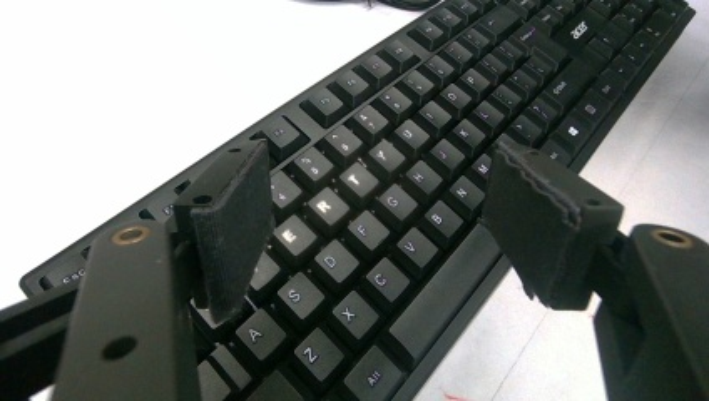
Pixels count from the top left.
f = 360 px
Input: At which pixel can you see the black keyboard, and how far away, in centimeters?
Output: (402, 167), 16.8 cm
Input: What's the camera's distance to point (591, 74)?
Output: Approximately 21.9 cm.
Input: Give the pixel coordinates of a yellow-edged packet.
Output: I can't answer that: there isn't a yellow-edged packet in the photo.
